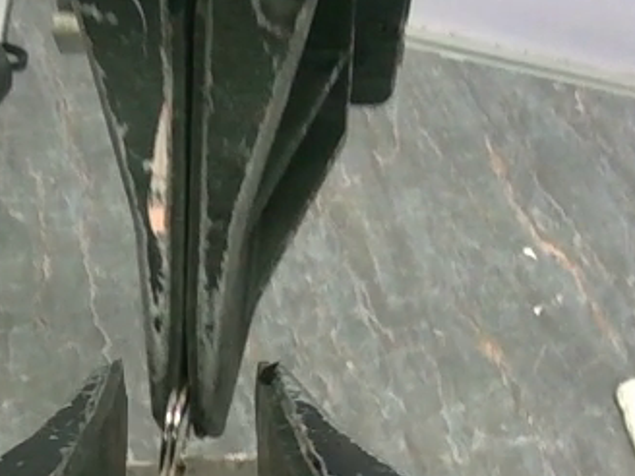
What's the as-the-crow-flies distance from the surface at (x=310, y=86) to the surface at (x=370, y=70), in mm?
About 23 mm
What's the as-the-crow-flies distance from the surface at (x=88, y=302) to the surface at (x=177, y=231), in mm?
About 343 mm
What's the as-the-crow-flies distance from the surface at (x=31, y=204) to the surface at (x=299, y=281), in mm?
About 172 mm
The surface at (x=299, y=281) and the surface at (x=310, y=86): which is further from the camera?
The surface at (x=299, y=281)
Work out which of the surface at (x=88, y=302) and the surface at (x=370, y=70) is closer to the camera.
The surface at (x=370, y=70)
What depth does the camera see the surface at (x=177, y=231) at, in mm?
About 143 mm
